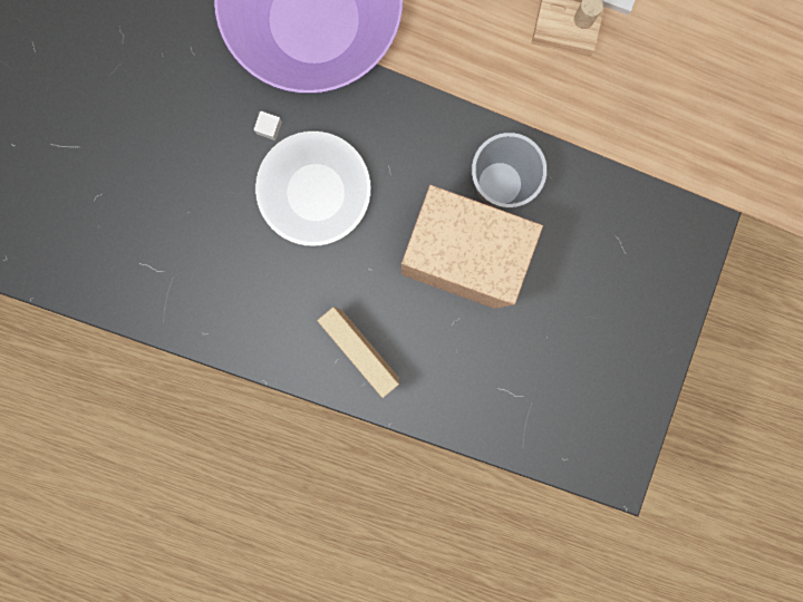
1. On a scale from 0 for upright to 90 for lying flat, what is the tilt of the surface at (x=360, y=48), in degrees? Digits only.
38
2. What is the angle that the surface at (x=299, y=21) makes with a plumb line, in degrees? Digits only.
90
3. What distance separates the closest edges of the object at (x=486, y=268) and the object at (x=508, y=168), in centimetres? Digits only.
1.5
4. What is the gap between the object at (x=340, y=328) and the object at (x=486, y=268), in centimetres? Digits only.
6.8
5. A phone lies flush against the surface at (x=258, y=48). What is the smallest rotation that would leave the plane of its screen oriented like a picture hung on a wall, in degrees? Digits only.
37
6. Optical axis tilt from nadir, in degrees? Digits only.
2
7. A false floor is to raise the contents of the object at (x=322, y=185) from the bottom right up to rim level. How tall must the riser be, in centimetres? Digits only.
2.9
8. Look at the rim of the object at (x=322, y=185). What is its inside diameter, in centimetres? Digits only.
10.4
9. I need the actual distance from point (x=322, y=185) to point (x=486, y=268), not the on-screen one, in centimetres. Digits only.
23.6
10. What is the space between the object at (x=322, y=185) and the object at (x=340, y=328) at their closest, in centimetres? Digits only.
6.4
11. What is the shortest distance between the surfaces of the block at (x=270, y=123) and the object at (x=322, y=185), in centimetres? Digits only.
1.7
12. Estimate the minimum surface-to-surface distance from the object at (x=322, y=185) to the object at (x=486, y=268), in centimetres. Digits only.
5.3
